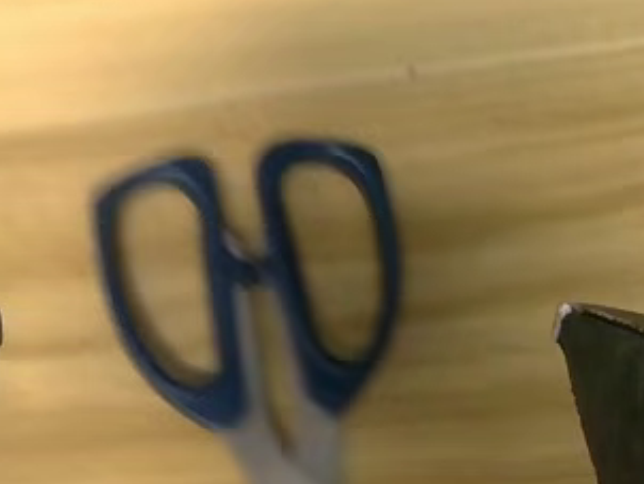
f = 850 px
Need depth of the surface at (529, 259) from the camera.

228 mm.

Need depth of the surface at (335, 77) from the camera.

246 mm.

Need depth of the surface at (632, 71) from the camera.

254 mm.

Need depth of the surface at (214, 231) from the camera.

226 mm.

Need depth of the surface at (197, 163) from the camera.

234 mm.

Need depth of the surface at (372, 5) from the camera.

258 mm.

